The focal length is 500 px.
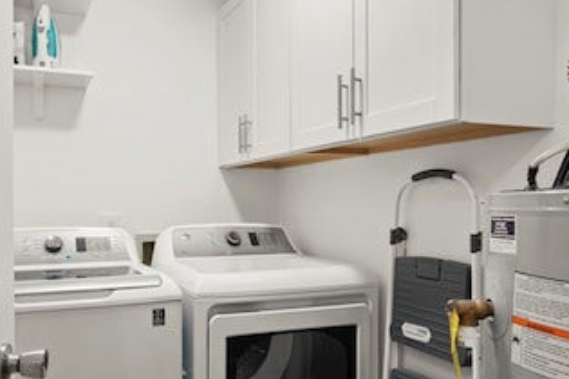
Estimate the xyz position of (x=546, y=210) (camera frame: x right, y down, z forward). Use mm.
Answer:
(354, 33, 726)

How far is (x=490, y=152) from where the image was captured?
64.8 inches

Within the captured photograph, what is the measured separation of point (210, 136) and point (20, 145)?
3.08 feet

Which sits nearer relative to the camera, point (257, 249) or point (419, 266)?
point (419, 266)

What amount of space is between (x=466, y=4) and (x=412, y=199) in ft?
2.53

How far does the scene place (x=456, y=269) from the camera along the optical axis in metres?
1.63

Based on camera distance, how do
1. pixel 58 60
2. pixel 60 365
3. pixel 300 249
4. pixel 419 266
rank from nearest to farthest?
1. pixel 60 365
2. pixel 419 266
3. pixel 58 60
4. pixel 300 249

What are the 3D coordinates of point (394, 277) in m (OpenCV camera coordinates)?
(0.40, 0.33, 1.87)

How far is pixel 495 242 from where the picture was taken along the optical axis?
0.80 meters

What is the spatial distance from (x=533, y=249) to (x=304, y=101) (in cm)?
131

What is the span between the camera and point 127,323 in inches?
61.0

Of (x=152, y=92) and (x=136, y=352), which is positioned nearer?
(x=136, y=352)

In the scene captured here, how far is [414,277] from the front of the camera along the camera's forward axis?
178 centimetres

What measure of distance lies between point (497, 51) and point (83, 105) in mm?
1798

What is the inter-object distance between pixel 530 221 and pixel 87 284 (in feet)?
4.32

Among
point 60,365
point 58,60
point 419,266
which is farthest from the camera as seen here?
point 58,60

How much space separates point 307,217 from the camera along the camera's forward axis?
258 centimetres

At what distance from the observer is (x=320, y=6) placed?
1870mm

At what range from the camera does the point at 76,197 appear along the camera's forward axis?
7.59 feet

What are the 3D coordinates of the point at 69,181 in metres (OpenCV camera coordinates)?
(-1.04, -0.03, 2.31)

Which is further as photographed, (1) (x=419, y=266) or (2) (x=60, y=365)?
(1) (x=419, y=266)

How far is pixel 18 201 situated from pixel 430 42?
1.82 meters

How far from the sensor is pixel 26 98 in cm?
223
